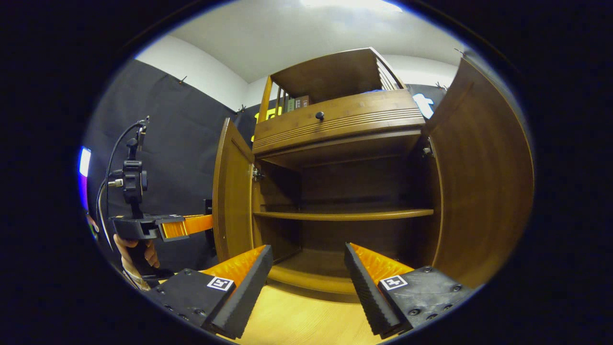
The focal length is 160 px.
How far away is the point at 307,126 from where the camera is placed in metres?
0.44

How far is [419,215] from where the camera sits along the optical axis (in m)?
0.27

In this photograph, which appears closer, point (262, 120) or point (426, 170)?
point (426, 170)

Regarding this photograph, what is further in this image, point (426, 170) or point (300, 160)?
point (300, 160)

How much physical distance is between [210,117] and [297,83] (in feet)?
2.40

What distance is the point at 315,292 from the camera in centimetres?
40.3

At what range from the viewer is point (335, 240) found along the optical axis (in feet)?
2.32

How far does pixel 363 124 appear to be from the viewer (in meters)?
0.36

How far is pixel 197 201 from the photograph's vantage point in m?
0.80

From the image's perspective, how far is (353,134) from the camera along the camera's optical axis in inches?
14.97

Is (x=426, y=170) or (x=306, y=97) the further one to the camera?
(x=306, y=97)

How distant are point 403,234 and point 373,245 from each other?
0.16 m

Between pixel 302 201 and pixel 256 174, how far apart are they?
37.3 cm

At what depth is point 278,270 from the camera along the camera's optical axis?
483 mm

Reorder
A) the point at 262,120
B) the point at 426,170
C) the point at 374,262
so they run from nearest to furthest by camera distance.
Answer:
the point at 374,262
the point at 426,170
the point at 262,120

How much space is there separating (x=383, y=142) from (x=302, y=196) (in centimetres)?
56.1

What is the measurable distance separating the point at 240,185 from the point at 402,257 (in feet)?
2.44

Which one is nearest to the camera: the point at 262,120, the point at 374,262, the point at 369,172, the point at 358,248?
the point at 374,262

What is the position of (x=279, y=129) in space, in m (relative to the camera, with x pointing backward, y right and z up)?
(-0.492, -0.094, 0.180)

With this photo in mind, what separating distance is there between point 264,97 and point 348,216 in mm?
683

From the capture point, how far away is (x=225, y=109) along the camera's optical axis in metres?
1.09

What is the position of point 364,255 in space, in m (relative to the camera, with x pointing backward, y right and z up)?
(-0.113, 0.050, -0.080)

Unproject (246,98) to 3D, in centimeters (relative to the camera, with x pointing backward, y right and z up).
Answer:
(-170.5, -81.4, 117.3)
